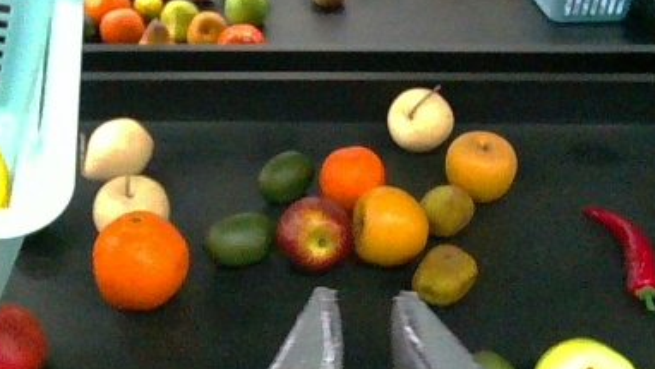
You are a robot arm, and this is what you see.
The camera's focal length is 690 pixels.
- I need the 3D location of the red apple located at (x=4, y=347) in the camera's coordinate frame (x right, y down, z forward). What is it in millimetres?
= (-256, 158, 581)
